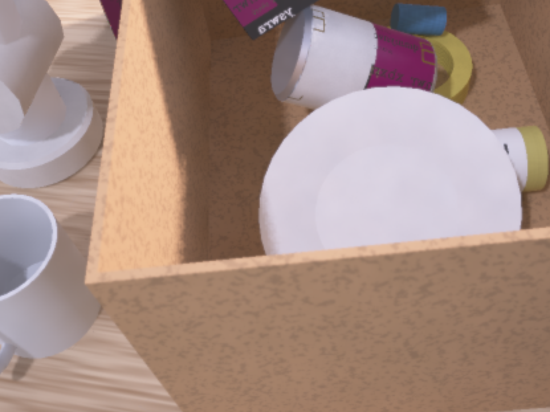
Comparing how far the cylinder at (419,19) and the can at (346,58) are from the camera, the farther is the cylinder.
Measured from the camera, pixel (469,16) is 63.2cm away.
Seen from the camera, pixel (369,65) lies at a depth of 46.3cm.
